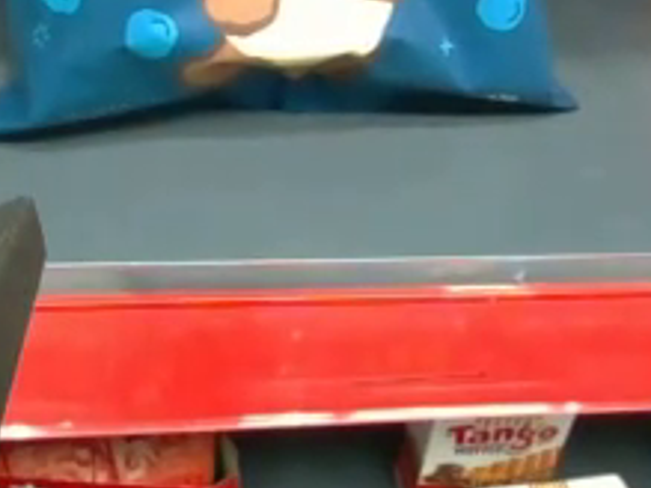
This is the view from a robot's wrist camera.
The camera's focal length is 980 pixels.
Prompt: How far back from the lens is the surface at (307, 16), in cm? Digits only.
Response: 31.4

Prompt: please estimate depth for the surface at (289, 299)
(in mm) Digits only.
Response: 271

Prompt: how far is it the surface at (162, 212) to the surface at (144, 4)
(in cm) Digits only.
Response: 6.3

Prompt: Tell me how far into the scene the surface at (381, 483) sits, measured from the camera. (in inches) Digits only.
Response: 27.7

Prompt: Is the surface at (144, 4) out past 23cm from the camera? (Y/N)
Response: Y

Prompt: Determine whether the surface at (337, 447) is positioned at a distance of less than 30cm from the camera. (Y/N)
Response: N

